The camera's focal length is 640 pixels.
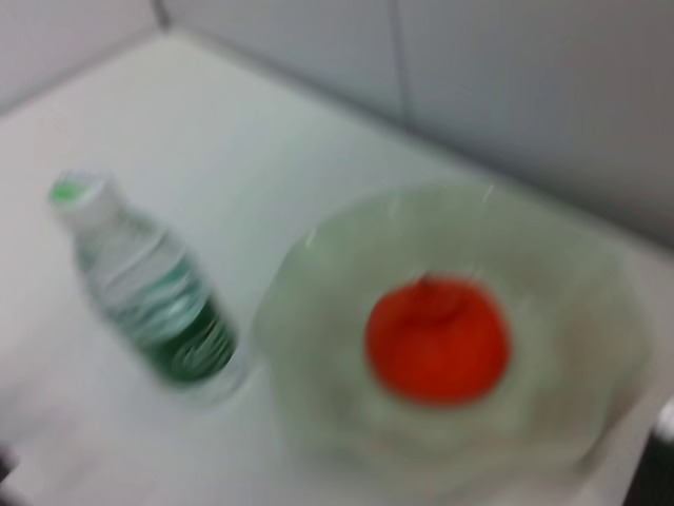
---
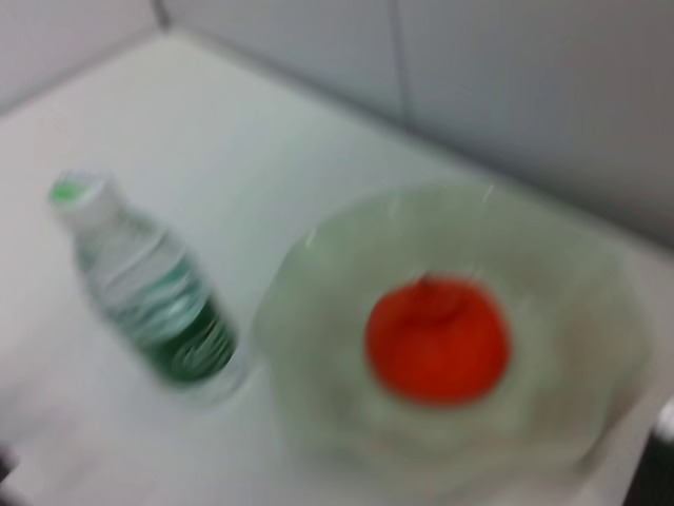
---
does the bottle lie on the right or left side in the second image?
Left
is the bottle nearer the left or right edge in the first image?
Left
